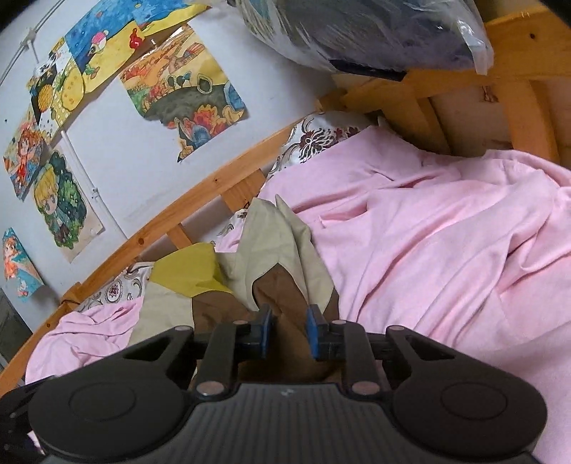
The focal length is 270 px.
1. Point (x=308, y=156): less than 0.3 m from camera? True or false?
False
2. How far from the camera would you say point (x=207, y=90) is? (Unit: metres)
0.605
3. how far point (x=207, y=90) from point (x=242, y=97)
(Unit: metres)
0.102
